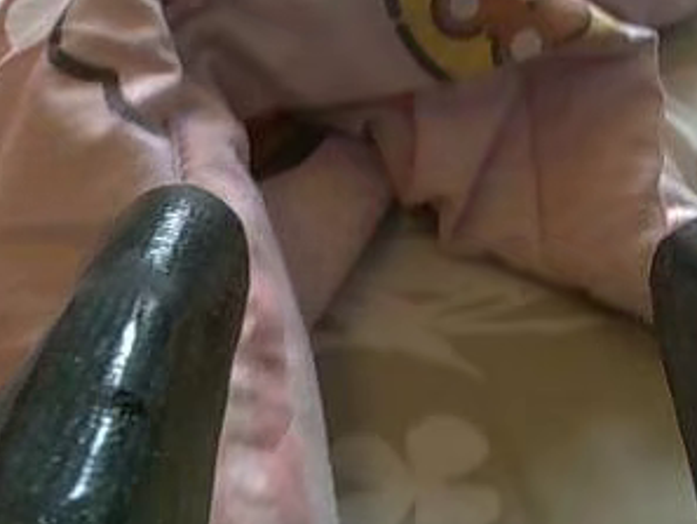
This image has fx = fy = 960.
<question>Could you estimate how far the surface at column 210, row 447 is from the camera?</question>
<answer>The estimated depth of the surface at column 210, row 447 from the camera is 8.8 cm.</answer>
<question>Could you estimate how far the surface at column 355, row 447 is from the camera?</question>
<answer>The estimated depth of the surface at column 355, row 447 from the camera is 24.8 cm.</answer>
<question>Could you estimate how far the surface at column 156, row 217 is from the camera?</question>
<answer>The estimated depth of the surface at column 156, row 217 from the camera is 9.0 cm.</answer>
